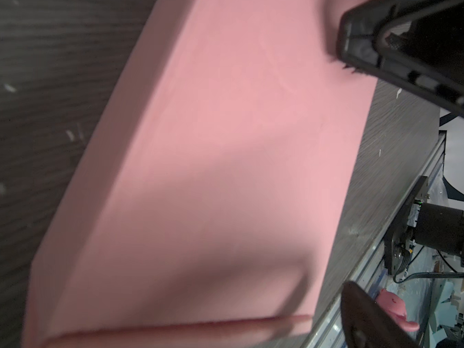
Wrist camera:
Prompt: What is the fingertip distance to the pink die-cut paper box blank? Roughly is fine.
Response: Roughly 3in.

